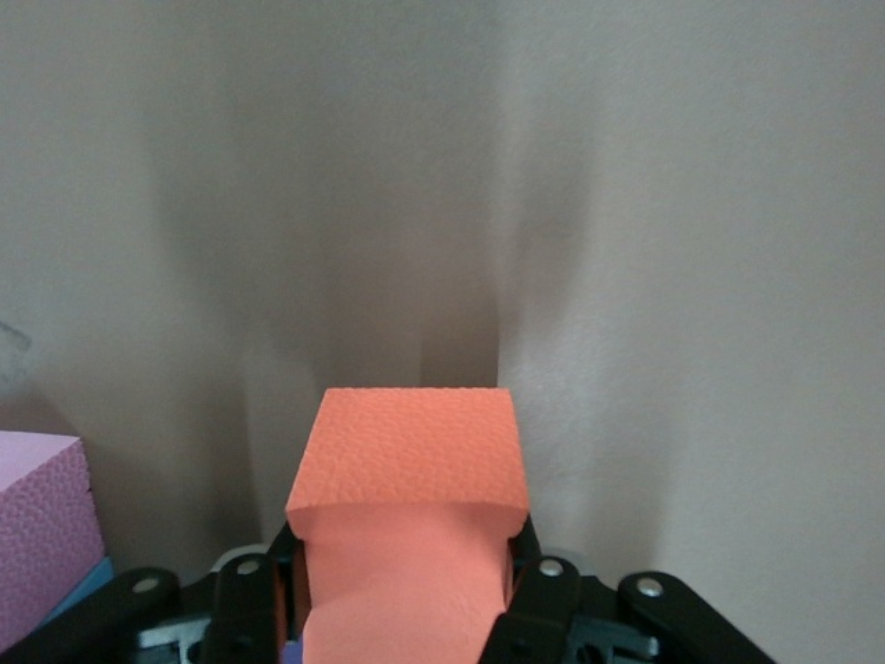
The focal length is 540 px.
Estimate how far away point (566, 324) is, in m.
0.189
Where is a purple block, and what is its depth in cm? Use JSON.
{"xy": [50, 538], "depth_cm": 20.5}
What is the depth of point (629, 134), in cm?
16.9
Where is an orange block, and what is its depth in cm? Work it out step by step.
Pixel: (407, 505)
Edge pixels: (291, 526), (520, 526)
Size in the image = 520 - 291 = 229 px
Real size ~ 5.6 cm
Depth = focal length * real size / size in the image = 540 * 5.6 / 229 = 13.2 cm
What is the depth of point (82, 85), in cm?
17.4
